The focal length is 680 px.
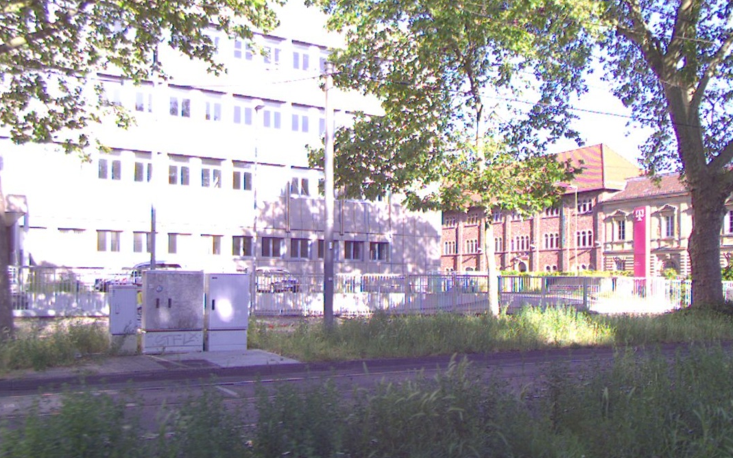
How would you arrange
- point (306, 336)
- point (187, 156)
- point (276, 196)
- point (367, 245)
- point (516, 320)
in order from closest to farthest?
point (306, 336) < point (516, 320) < point (187, 156) < point (276, 196) < point (367, 245)

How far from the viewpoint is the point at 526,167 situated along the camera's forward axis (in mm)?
17850

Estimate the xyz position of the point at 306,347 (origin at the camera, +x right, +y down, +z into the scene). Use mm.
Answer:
(-1098, 2054, 12095)

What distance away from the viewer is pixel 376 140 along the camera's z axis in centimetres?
1877

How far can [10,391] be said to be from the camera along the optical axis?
28.6ft

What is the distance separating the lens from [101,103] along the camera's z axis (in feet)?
49.5

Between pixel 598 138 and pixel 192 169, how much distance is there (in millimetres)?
51520

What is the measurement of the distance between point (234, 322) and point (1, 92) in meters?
7.08

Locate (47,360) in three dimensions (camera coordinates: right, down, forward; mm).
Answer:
(-5094, 2009, 10474)

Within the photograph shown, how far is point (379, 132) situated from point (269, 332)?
6222mm

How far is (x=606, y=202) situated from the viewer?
72.2m

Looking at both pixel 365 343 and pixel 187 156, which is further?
pixel 187 156

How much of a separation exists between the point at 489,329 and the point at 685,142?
1141 cm

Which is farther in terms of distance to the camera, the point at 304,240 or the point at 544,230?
the point at 544,230

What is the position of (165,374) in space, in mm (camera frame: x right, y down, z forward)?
(-3175, 2191, 10403)

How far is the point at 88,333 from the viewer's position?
12.0 meters

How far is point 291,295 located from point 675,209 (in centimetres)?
4518

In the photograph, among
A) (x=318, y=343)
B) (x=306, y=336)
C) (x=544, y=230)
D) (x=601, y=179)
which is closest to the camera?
(x=306, y=336)

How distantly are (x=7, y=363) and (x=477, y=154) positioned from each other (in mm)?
13171

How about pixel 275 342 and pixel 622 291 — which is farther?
pixel 622 291

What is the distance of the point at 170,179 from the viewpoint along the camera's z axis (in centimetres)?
4669

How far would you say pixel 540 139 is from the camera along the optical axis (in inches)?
813

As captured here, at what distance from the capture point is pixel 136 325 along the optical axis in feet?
43.5
